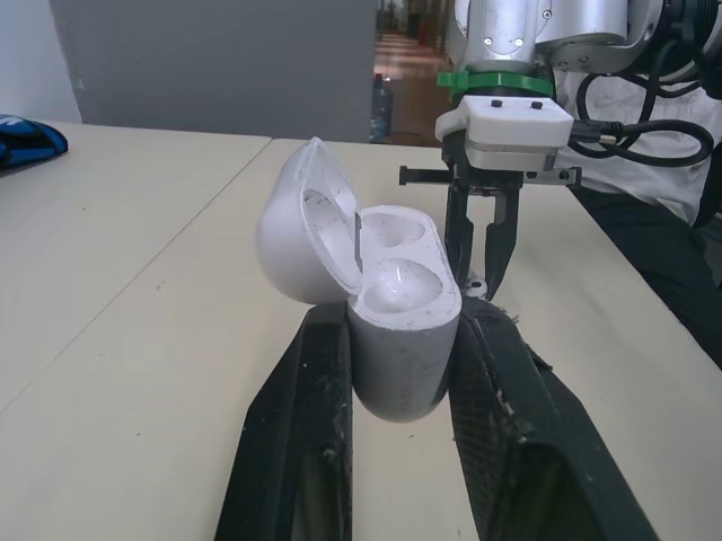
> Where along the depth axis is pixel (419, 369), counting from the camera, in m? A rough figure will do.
0.08 meters.
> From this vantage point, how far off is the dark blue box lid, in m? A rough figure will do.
There isn't a dark blue box lid in this view.
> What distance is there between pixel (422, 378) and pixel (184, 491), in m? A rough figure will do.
The distance is about 0.15 meters.
